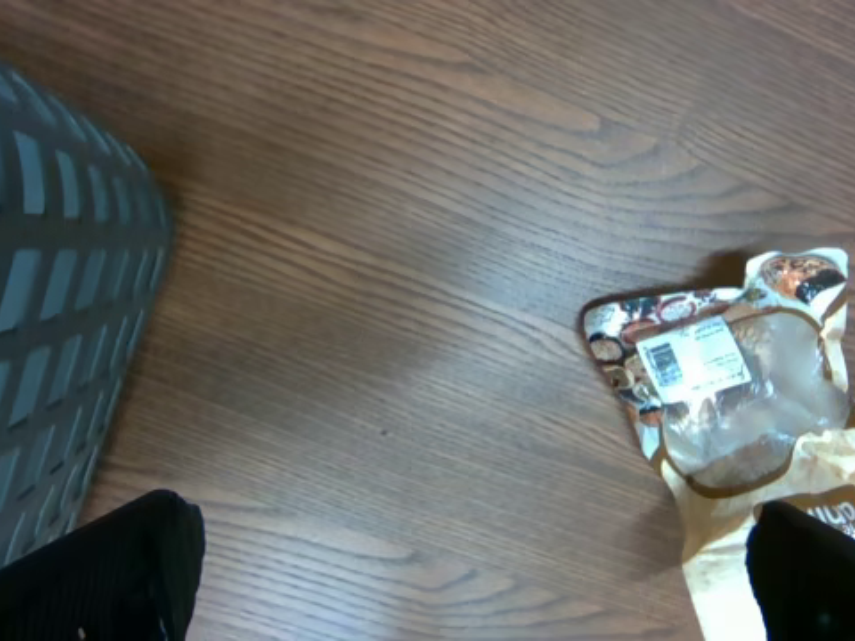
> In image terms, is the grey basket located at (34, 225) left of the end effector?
yep
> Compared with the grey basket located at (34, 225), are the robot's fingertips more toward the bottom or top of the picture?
The robot's fingertips are closer to the bottom edge than the grey basket located at (34, 225).
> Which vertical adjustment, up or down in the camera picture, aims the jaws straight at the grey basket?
Up, toward the grey basket.
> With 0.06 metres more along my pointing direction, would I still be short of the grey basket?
yep
